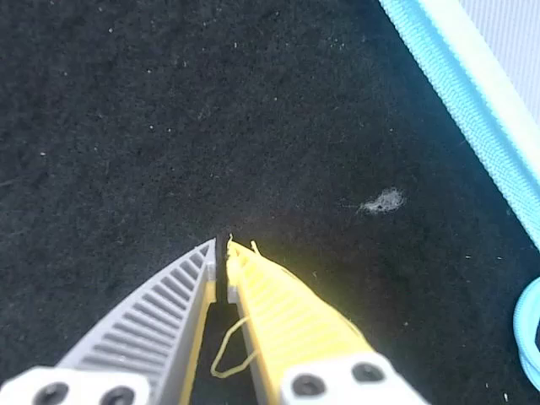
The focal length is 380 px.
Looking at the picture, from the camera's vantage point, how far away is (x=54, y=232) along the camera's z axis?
13.2 centimetres

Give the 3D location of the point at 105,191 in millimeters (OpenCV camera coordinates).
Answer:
(-54, -2, 135)

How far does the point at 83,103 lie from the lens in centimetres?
13.5

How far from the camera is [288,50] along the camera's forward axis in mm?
146

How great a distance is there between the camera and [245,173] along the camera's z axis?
142 mm

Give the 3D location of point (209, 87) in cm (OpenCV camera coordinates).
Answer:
(-1.9, -4.1, 14.1)

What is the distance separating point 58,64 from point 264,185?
84 millimetres

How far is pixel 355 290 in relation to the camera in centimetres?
14.5

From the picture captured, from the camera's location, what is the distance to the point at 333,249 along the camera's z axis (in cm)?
14.5

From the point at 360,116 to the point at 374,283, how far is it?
64 mm

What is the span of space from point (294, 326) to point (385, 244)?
69 mm

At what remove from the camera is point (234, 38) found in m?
0.143

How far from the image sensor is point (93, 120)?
135mm

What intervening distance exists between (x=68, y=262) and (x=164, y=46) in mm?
84

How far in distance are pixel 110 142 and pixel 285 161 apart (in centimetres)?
6.3

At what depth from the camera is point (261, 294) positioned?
10.6 centimetres

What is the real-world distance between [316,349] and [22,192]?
11.0cm

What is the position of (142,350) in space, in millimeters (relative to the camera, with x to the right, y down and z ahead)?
(-26, 34, 85)
